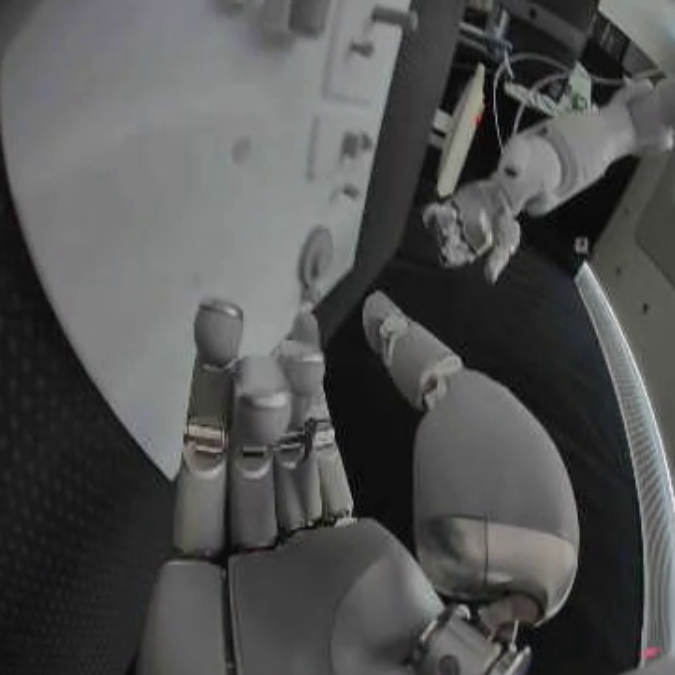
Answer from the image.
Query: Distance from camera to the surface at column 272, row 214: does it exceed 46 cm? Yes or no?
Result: No.
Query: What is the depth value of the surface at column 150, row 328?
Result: About 15 cm from the camera.
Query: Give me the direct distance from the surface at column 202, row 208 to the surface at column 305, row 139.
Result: approx 12 cm
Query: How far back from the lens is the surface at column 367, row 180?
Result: That's 39 cm.
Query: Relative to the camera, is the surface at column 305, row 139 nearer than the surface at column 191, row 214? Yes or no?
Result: No.
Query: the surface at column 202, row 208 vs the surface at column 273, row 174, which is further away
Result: Farther: the surface at column 273, row 174
